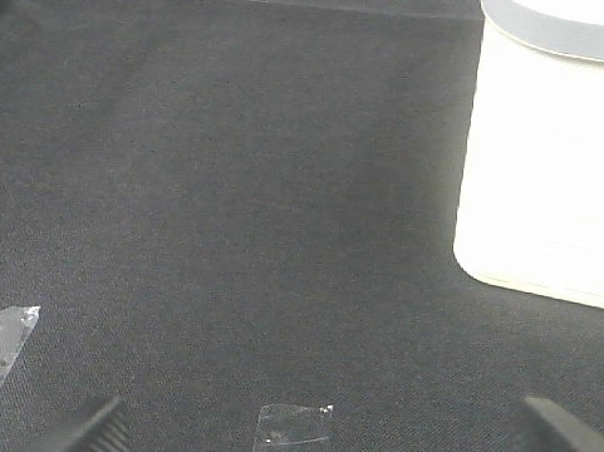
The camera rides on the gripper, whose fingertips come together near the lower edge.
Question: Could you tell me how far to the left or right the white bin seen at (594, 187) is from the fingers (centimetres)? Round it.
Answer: 16cm right or so.

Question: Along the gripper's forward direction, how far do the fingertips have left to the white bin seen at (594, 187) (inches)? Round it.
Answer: About 10in, forward only.

